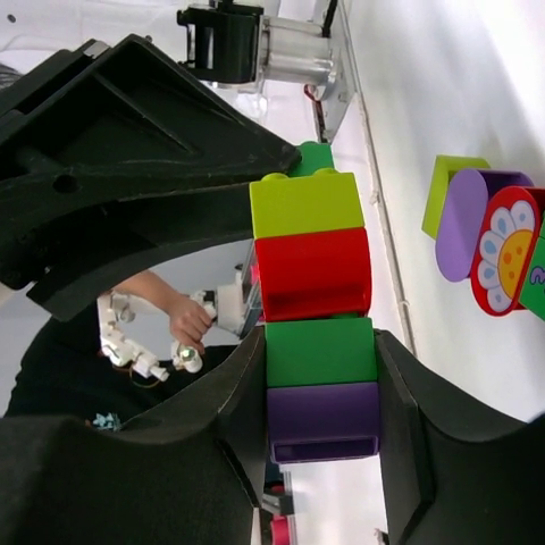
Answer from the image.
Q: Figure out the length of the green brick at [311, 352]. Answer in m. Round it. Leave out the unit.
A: 0.03
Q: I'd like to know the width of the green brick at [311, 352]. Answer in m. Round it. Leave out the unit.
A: 0.02
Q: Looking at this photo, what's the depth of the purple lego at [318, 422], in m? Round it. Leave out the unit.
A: 0.12
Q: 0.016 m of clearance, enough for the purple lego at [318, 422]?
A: no
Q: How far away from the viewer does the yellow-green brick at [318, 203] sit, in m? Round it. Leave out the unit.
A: 0.13
